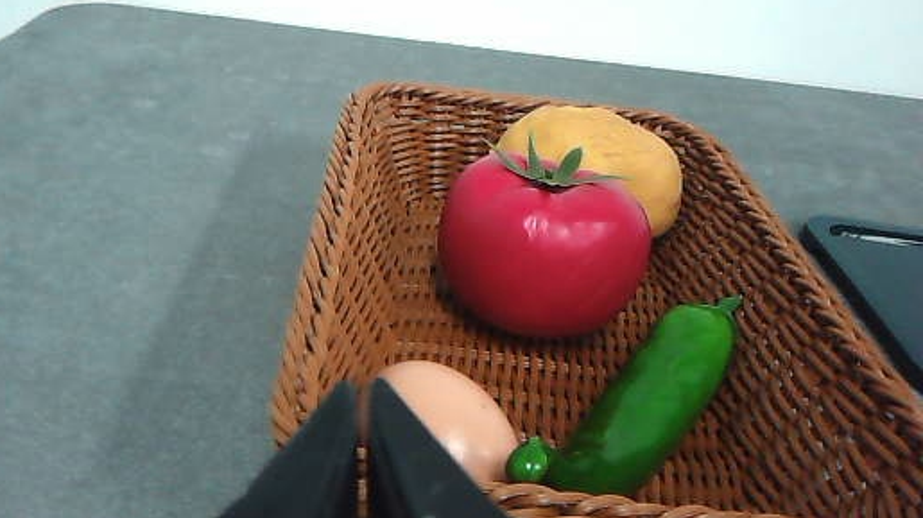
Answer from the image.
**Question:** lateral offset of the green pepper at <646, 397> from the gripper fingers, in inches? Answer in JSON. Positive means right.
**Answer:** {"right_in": 3.9}

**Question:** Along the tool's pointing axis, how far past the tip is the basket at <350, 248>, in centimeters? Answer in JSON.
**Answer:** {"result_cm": 18.5}

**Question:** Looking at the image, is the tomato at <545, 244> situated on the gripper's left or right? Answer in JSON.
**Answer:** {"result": "right"}

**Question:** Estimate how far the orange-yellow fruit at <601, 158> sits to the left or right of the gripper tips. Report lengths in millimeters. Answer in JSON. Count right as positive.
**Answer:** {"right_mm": 112}

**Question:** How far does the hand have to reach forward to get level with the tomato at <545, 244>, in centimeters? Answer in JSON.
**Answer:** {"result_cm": 18.0}

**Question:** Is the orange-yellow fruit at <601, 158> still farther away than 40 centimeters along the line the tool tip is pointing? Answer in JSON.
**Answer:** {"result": false}

